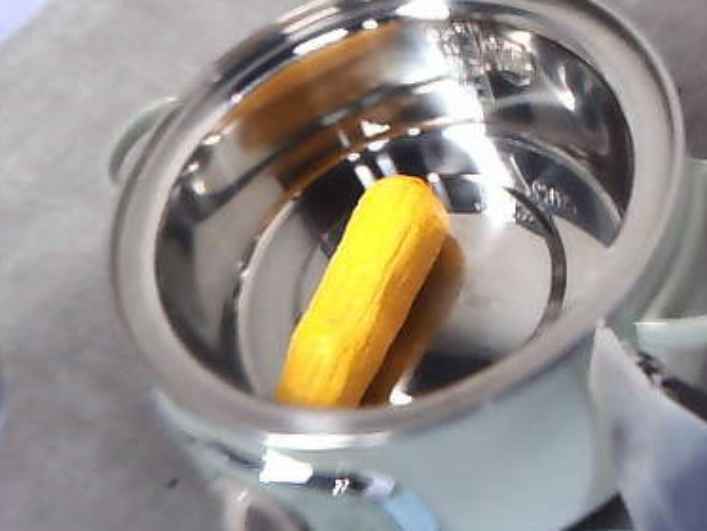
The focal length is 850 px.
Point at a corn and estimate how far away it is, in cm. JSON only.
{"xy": [397, 230], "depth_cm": 37.9}
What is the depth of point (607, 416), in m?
0.12
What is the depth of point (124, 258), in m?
0.38
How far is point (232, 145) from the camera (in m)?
0.42
